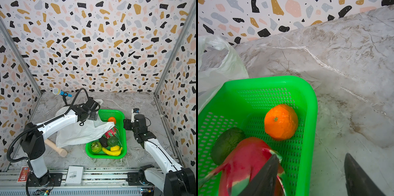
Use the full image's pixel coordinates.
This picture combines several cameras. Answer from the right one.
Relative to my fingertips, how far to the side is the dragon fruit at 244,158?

Left by 98 mm.

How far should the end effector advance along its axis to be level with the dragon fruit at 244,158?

Approximately 49 mm.

